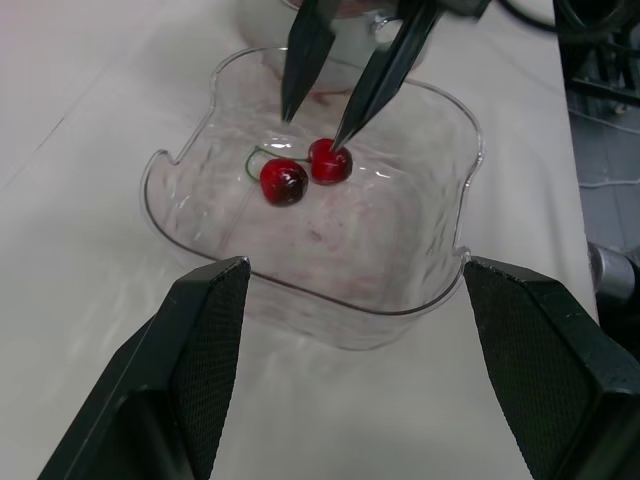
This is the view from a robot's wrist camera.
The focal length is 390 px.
In this photo, of the spot at pixel (602, 269) and the spot at pixel (368, 462), the more distant one is the spot at pixel (602, 269).
The spot at pixel (239, 174) is at a depth of 28.0cm.
The estimated distance from the spot at pixel (53, 140) to the spot at pixel (368, 462) is 30.4cm.
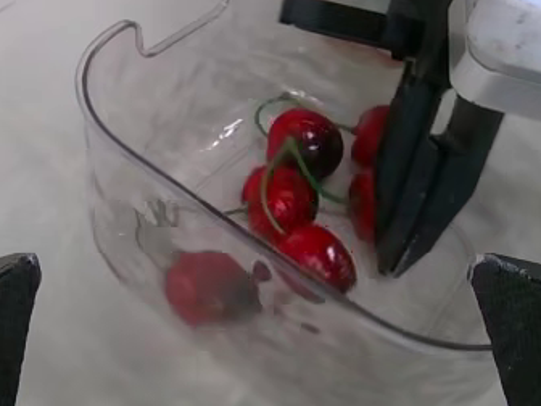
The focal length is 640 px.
In this photo, of the spot at pixel (535, 326) and the spot at pixel (192, 144), the more distant one is the spot at pixel (192, 144).
The spot at pixel (20, 337) is at a depth of 9.0cm.
The estimated distance from the spot at pixel (535, 326) to the spot at pixel (44, 200) is 20.1cm.
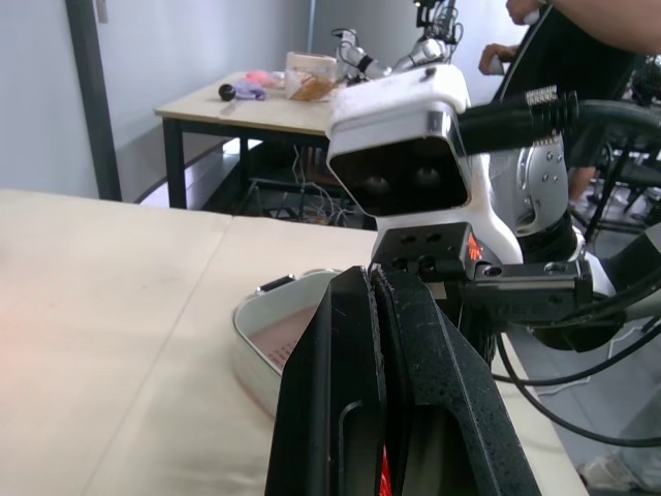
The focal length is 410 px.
In this photo, of the spot at pixel (91, 107) and the spot at pixel (446, 81), the more distant one is the spot at pixel (91, 107).
The spot at pixel (183, 309) is at a depth of 48.8cm.
The estimated distance from the spot at pixel (263, 293) to the spot at pixel (183, 309) is 15.0cm.
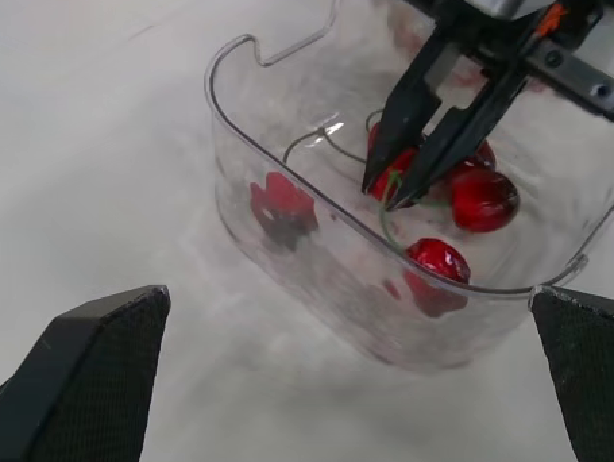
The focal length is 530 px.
In this photo, of the spot at pixel (16, 404) and the spot at pixel (366, 447), the more distant one is the spot at pixel (366, 447).
The spot at pixel (429, 247) is at a depth of 23.9cm.
The estimated distance from the spot at pixel (404, 99) to the spot at pixel (366, 447) is 14.2cm.
